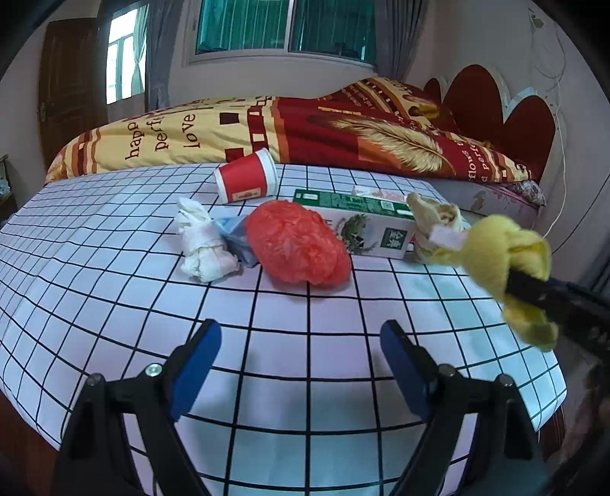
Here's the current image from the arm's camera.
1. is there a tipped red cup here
yes
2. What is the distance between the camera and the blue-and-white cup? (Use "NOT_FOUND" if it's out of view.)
NOT_FOUND
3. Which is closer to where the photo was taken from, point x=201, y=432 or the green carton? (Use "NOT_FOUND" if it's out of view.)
Measured from the camera, the closer of point x=201, y=432 and the green carton is point x=201, y=432.
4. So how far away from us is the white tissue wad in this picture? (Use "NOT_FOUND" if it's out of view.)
From where the picture was taken, the white tissue wad is about 20.4 centimetres away.
